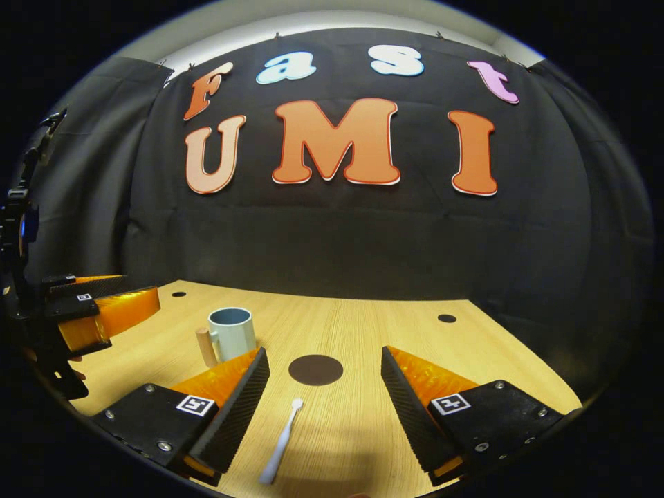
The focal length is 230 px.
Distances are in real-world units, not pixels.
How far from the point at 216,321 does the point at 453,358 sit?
42.8cm

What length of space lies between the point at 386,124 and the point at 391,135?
0.04 m

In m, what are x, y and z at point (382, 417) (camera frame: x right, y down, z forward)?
(0.069, 0.243, 0.199)

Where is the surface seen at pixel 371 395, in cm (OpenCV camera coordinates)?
(5.8, 23.6, 24.7)

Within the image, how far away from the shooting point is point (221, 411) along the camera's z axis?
0.06m

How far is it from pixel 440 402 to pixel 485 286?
0.65 meters

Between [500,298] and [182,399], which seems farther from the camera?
[500,298]

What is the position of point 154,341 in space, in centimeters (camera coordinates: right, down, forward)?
(-38.3, 22.4, 32.2)

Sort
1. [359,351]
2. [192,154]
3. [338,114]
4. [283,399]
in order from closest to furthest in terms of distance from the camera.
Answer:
[283,399] → [359,351] → [338,114] → [192,154]

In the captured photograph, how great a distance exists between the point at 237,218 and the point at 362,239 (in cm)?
41.6

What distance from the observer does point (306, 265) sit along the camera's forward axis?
2.191 feet

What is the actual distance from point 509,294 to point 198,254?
1.13m

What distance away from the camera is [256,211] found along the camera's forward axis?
669 mm

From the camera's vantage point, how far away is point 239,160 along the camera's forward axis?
2.109 feet

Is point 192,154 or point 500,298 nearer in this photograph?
point 500,298

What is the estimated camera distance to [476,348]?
33.0 centimetres

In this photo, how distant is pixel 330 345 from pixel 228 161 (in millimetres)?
710

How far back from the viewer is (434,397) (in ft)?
0.24

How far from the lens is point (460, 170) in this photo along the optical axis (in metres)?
0.49

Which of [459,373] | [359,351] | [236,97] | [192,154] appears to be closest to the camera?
[459,373]

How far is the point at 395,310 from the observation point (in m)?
0.55

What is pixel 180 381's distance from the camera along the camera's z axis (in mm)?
232

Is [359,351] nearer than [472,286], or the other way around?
[359,351]
